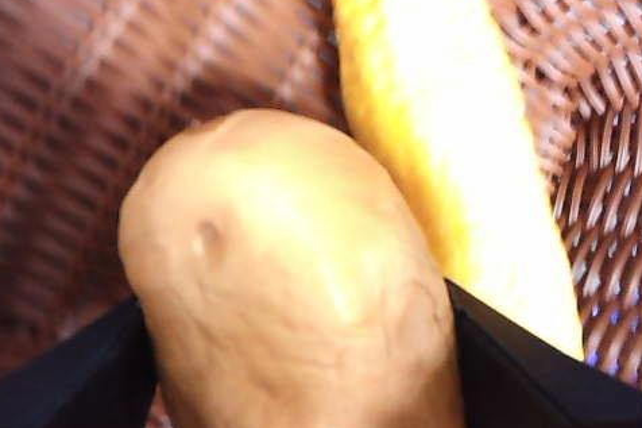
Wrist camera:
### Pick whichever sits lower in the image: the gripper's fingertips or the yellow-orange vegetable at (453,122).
The gripper's fingertips

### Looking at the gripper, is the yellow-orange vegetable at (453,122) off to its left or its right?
Right

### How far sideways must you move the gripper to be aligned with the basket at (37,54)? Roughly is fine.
6 cm to the left

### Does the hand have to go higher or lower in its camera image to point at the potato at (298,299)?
Up

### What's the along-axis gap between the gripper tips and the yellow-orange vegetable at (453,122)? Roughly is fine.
2 cm

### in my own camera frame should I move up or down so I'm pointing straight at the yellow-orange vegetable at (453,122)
Up

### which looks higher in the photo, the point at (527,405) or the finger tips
The finger tips

